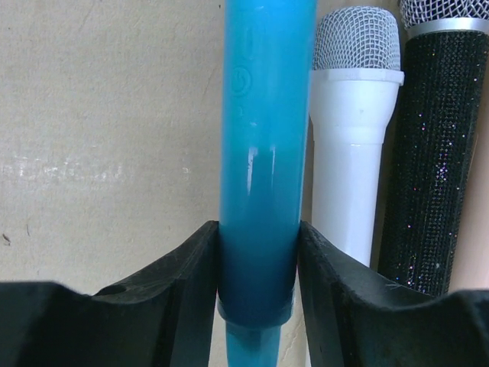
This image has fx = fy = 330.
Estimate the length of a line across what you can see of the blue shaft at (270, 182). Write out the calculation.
Actual span: about 3.0 cm
Opposite edges: (221, 181), (302, 184)
Apparent span = sqrt((302 - 221)^2 + (184 - 181)^2) = 81 px
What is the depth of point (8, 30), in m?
0.17
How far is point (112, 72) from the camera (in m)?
0.18
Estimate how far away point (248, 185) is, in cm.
11.8
